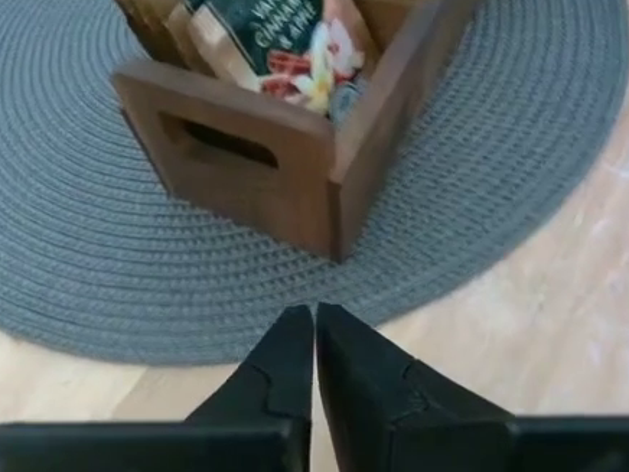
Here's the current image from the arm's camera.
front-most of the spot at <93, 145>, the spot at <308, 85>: the spot at <308, 85>
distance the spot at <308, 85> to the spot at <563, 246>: 0.102 m
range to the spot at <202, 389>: 0.152 m
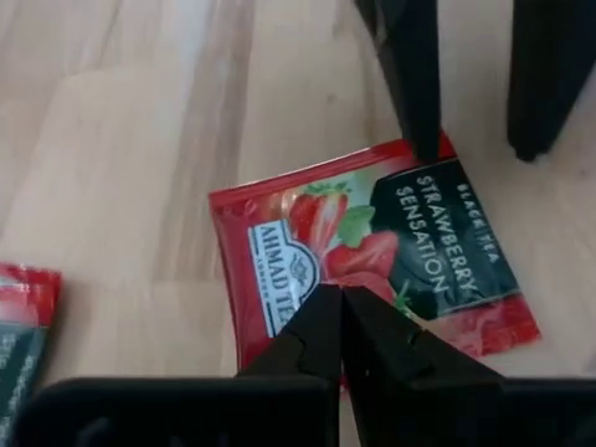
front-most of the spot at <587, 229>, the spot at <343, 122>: the spot at <587, 229>
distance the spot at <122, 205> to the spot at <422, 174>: 0.097 m
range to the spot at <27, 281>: 0.130 m
